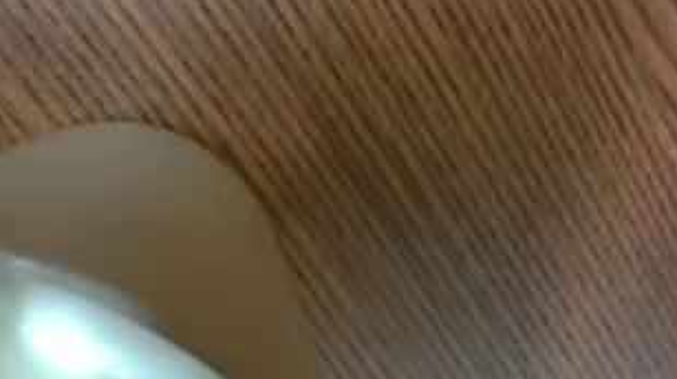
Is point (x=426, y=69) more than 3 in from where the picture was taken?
Yes
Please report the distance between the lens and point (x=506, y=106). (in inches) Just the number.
5.2
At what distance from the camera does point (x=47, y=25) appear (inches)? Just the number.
4.8
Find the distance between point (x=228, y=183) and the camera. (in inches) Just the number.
5.1
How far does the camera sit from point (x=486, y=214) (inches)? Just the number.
5.5
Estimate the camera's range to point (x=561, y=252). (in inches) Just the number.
5.6
